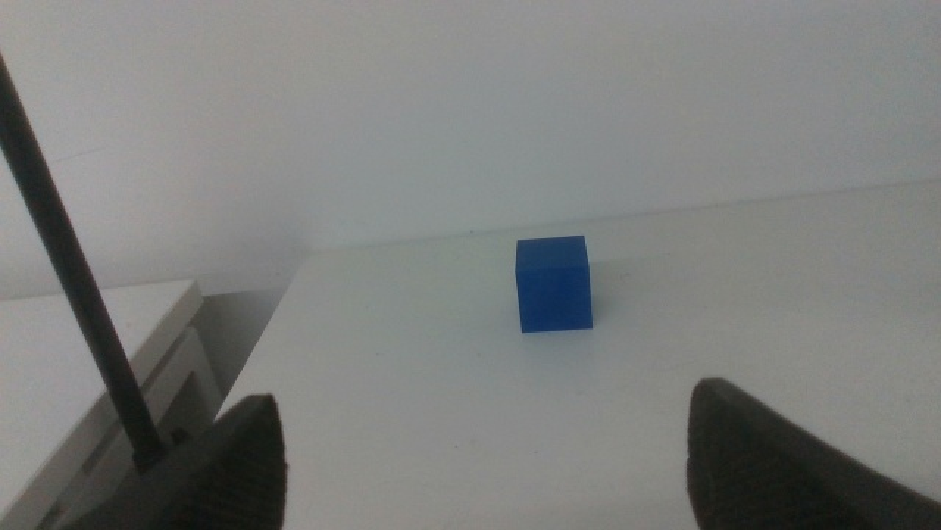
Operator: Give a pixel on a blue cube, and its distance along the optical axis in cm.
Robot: 555,283, 45 centimeters
